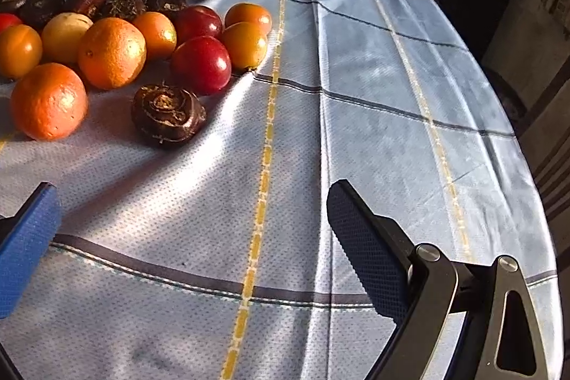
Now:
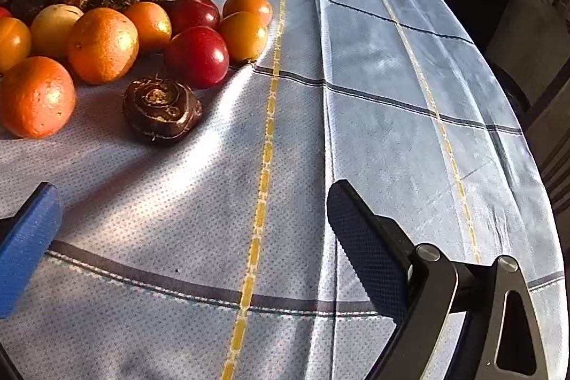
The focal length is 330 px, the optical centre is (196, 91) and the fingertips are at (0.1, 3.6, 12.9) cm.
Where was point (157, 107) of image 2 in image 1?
[164, 112]
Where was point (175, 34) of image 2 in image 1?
[180, 43]
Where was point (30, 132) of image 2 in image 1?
[45, 135]
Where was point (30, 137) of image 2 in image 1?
[43, 139]
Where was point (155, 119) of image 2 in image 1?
[163, 124]
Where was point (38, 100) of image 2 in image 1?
[53, 104]
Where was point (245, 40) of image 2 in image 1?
[246, 49]
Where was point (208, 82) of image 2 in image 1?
[211, 88]
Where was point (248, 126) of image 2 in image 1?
[249, 130]
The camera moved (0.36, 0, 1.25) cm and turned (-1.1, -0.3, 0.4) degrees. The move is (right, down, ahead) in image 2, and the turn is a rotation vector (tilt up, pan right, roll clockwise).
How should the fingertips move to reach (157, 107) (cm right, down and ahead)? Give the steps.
In image 1: (164, 112)
Lens distortion: small
Without the rotation = (164, 112) rotated by (1.1, 0.3, -0.4) degrees = (166, 106)
Shift in x = 166 - 157 = 9 px, too small to triangulate
Depth by eye ~ 17.2 cm
Right of the camera = (x - centre x) * depth / focal length = (157 - 196) * 17.2 / 330 = -2.0 cm
Down from the camera = (y - centre y) * depth / focal length = (107 - 91) * 17.2 / 330 = 0.8 cm
From the fingertips = (right, down, depth) - fingertips = (-2.0, 0.8, 17.2) - (0.1, 3.6, 12.9) = (-2.1, -2.8, 4.3) cm
If I closed now, would that point be between the fingertips? no
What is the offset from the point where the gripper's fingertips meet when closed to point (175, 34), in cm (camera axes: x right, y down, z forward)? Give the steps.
In image 1: (180, 43)
Lens distortion: small
Without the rotation = (180, 43) rotated by (1.1, 0.3, -0.4) degrees = (181, 37)
Shift in x = 181 - 175 = 6 px, too small to triangulate
Depth by eye ~ 22.8 cm
Right of the camera = (x - centre x) * depth / focal length = (175 - 196) * 22.8 / 330 = -1.5 cm
Down from the camera = (y - centre y) * depth / focal length = (34 - 91) * 22.8 / 330 = -3.9 cm
From the fingertips = (right, down, depth) - fingertips = (-1.5, -3.9, 22.8) - (0.1, 3.6, 12.9) = (-1.6, -7.5, 9.9) cm
If I closed now, would that point be between the fingertips? no
